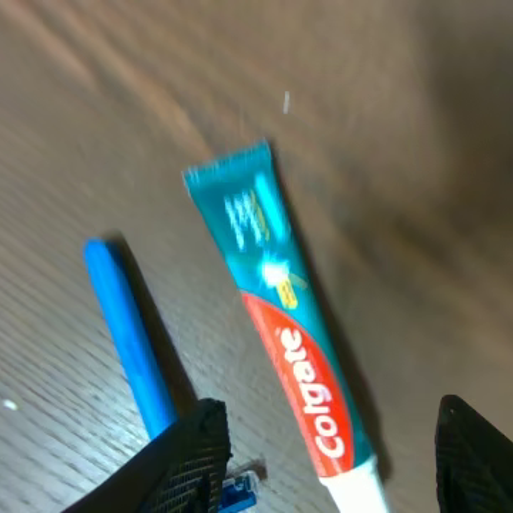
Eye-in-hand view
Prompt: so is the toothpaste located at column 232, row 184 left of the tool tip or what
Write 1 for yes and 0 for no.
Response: 1

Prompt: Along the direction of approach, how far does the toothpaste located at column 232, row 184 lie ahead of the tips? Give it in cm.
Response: 9.9 centimetres

